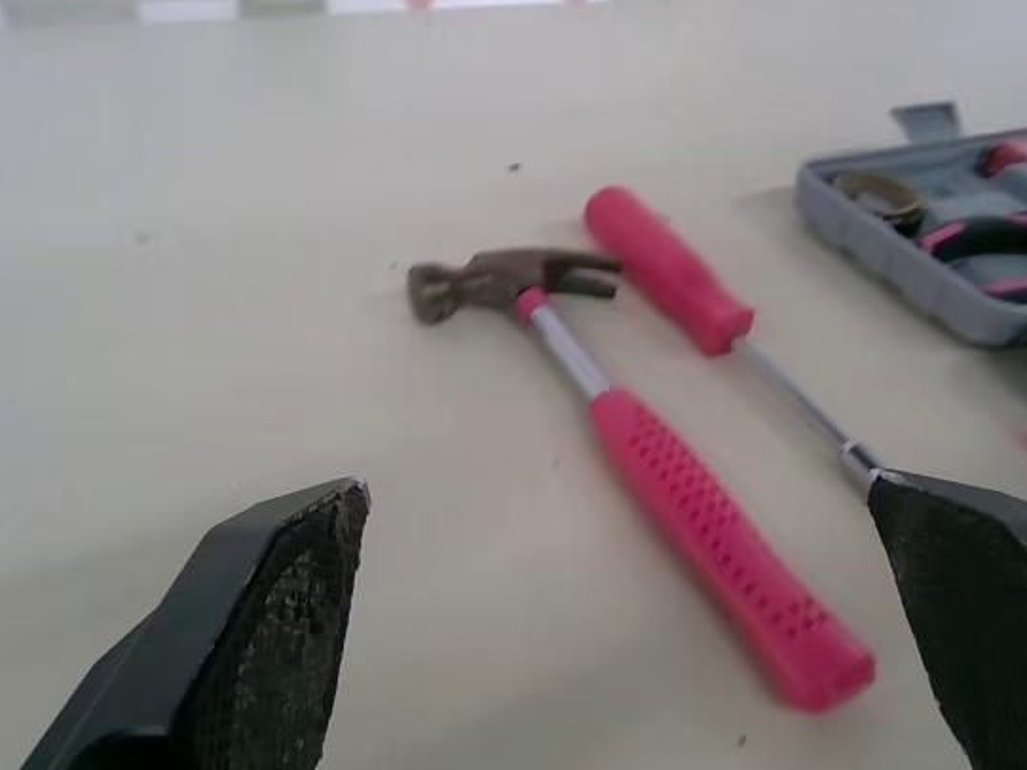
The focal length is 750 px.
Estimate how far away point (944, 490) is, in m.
0.087
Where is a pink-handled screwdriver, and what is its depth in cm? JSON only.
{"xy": [817, 662], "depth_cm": 15.8}
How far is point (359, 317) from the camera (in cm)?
23.1
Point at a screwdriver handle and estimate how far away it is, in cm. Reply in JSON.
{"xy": [669, 270], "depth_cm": 25.7}
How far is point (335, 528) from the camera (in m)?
0.091
